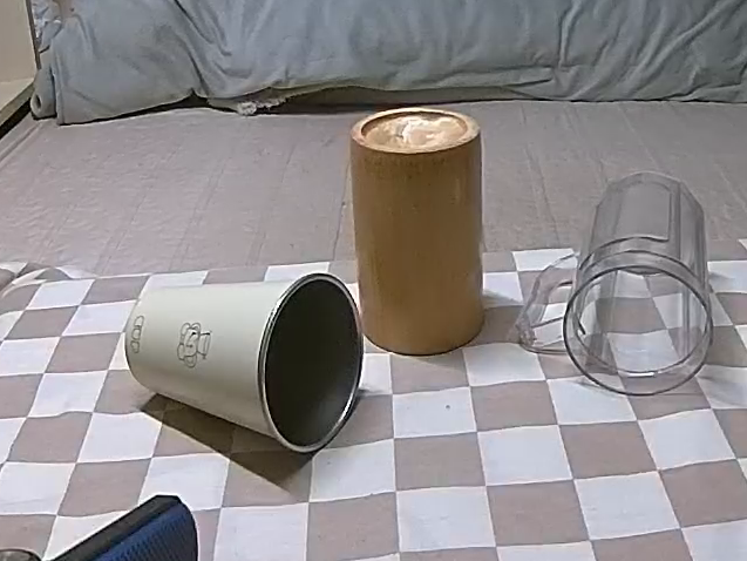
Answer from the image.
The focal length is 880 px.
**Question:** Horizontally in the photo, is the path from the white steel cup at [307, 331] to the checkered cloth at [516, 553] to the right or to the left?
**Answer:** right

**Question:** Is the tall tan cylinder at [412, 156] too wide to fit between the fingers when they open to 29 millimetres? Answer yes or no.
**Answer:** yes

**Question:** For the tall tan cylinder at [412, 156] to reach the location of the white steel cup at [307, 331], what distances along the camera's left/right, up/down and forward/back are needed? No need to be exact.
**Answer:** 52 millimetres left, 87 millimetres down and 2 millimetres back

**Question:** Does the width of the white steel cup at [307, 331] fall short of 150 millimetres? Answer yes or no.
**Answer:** yes

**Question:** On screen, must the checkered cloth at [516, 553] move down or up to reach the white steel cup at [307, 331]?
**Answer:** up

